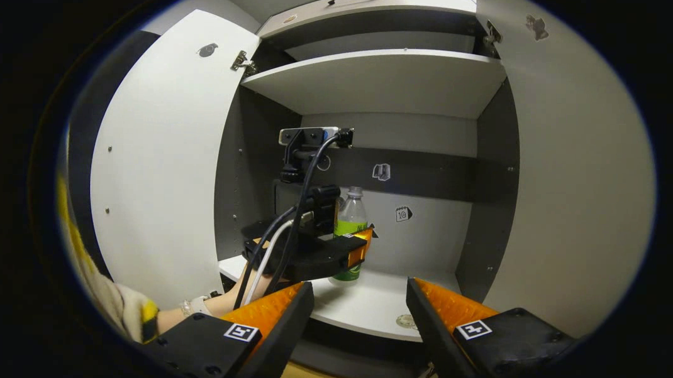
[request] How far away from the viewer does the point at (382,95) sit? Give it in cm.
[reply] Estimated at 36.2 cm.
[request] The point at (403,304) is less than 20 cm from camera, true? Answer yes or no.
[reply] no
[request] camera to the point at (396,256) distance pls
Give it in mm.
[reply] Its depth is about 439 mm.
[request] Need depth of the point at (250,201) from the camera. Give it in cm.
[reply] It's about 42.8 cm away.
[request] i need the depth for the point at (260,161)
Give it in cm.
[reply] Roughly 44.2 cm.
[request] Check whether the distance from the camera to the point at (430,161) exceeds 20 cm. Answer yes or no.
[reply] yes
